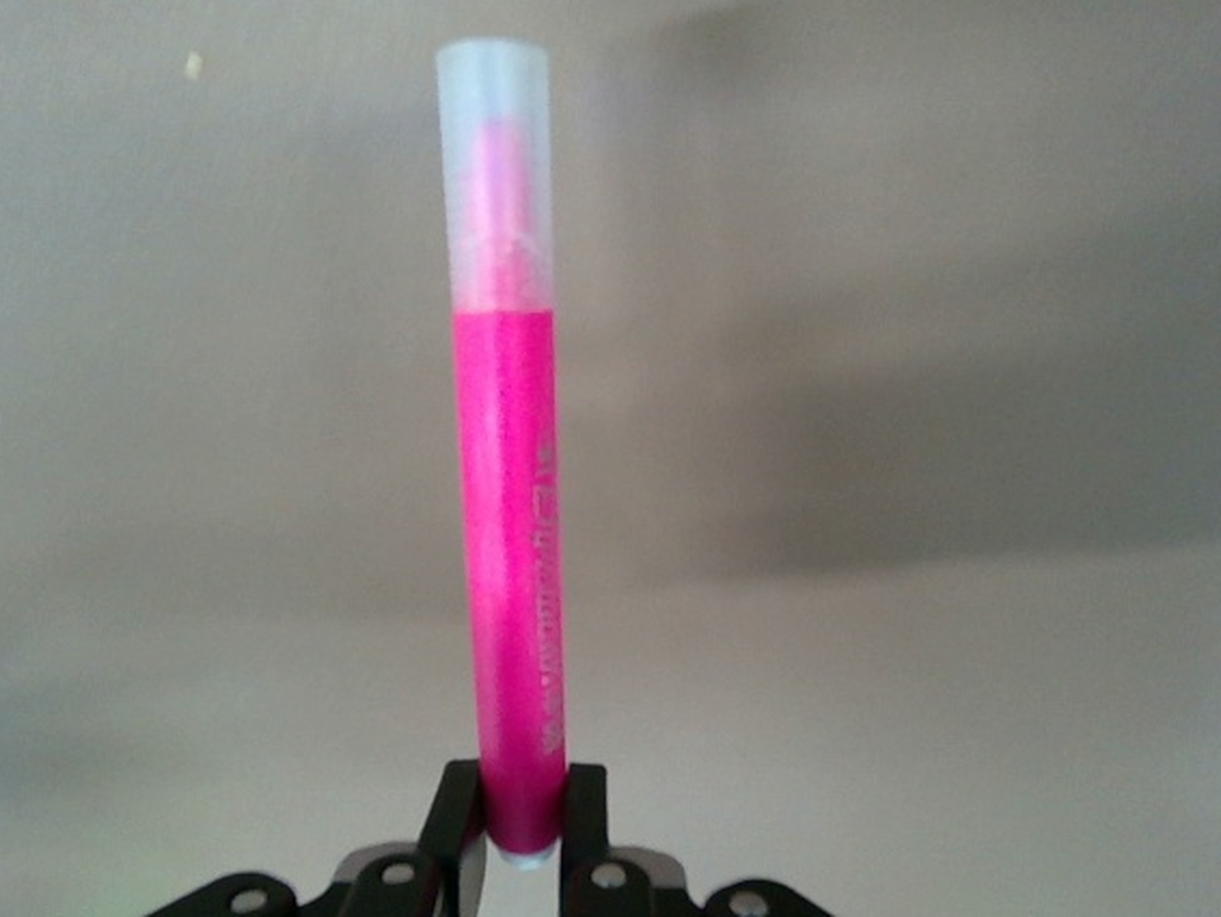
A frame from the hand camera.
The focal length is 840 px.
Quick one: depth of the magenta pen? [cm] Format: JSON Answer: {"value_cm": 13.6}
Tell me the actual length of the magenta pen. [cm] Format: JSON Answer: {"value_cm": 13.2}
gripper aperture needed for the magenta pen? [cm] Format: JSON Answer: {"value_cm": 1.5}
